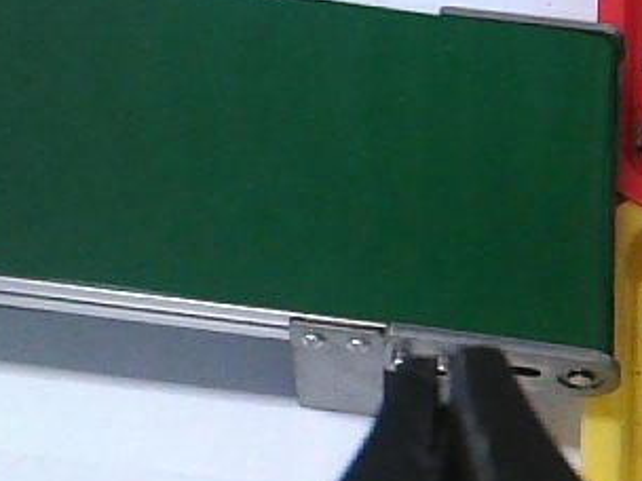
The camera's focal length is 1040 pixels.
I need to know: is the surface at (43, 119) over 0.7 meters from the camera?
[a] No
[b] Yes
a
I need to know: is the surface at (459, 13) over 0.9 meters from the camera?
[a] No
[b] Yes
a
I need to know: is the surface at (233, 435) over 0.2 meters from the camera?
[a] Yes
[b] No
a
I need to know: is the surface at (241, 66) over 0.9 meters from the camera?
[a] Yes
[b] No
b
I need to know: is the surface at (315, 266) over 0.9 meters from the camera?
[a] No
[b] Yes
a
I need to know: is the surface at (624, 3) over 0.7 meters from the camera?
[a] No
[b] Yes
a
